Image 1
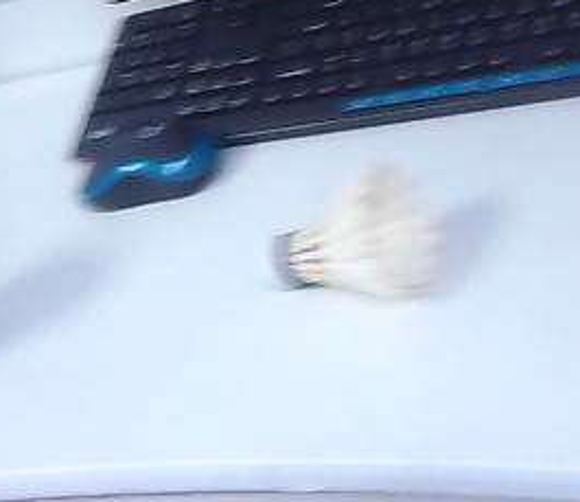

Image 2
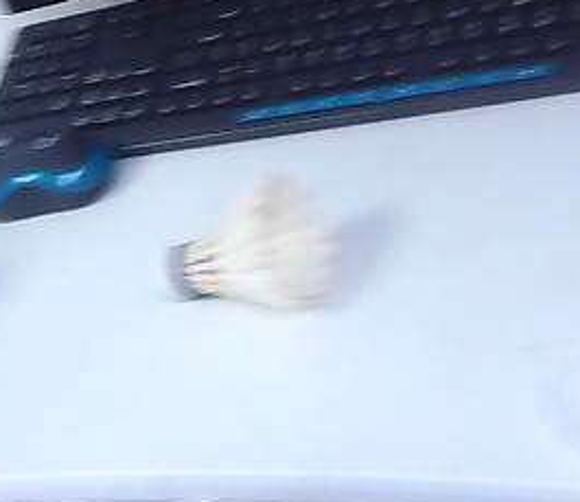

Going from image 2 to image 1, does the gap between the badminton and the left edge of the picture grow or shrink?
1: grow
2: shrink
1
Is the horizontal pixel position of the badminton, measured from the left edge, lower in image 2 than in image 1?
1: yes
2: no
1
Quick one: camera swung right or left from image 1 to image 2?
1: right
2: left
1
